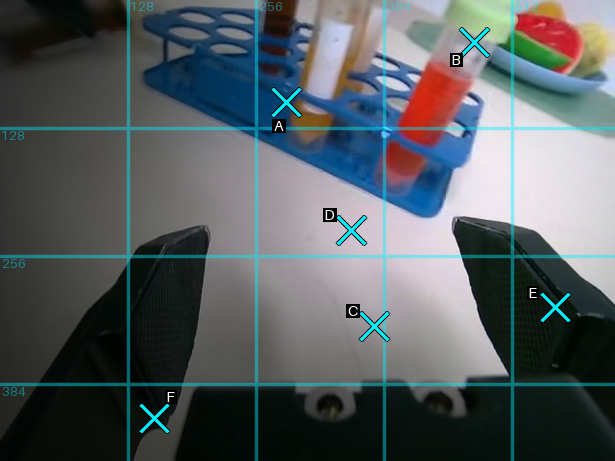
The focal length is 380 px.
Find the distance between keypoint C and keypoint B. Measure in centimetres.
15.1cm
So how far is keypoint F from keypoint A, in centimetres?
21.7cm
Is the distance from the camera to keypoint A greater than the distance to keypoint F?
Yes
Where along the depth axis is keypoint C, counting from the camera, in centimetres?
18.1cm
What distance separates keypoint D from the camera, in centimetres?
22.5cm
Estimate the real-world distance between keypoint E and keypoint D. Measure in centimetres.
16.3cm
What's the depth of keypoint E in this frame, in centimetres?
6.3cm
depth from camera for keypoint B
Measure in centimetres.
19.1cm
